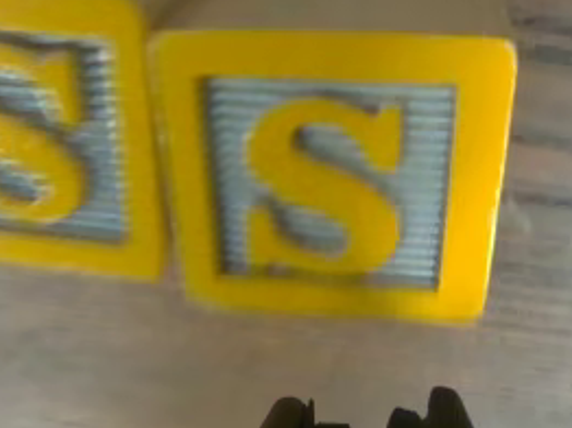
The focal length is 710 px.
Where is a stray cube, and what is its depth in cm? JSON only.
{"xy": [332, 55], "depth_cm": 5.8}
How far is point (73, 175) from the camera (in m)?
0.07
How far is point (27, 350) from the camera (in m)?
0.13
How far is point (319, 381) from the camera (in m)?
0.12
